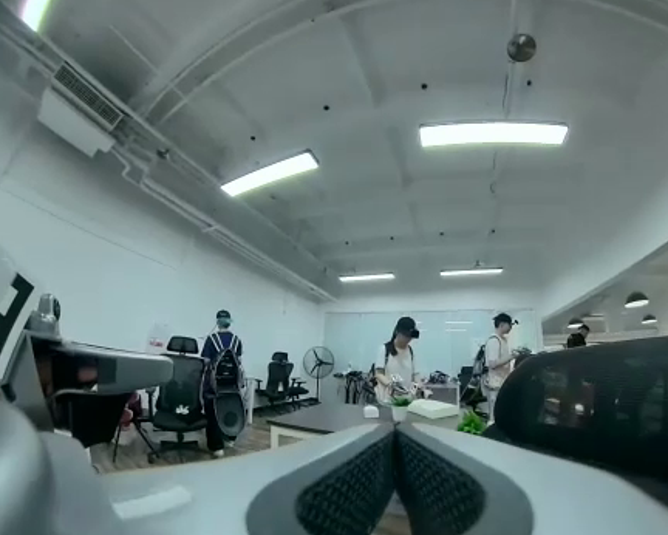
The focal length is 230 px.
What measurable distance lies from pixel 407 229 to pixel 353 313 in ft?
8.69

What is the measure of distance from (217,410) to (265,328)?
2638mm

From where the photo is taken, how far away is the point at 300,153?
7.065ft

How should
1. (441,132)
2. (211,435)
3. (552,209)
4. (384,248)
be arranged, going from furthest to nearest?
(384,248), (552,209), (211,435), (441,132)

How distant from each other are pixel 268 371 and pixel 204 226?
2755 mm

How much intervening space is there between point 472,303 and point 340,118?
466.6 cm

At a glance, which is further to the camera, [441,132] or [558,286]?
[558,286]

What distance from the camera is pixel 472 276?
199.79 inches

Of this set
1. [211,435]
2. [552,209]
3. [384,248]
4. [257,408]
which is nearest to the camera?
[211,435]

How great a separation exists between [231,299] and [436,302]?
4.47 metres

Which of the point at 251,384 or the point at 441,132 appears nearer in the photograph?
the point at 441,132

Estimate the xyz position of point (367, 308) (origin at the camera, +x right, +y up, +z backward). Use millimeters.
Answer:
(839, -1056, -5958)

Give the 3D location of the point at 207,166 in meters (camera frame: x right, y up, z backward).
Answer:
(-1.982, 1.579, -3.546)

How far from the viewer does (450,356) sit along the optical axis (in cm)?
453.5

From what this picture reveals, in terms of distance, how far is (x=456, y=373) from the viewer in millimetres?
4308

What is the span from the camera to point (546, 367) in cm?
25.5

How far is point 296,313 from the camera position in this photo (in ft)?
18.96

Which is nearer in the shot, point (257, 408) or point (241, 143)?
point (241, 143)

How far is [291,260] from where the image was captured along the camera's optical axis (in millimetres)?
5488

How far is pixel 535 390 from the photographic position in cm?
25.1

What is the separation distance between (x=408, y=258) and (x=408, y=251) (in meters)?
0.59

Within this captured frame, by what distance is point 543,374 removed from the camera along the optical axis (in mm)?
252

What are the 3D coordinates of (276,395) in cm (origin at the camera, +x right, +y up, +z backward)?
(-119.3, -234.4, -409.0)
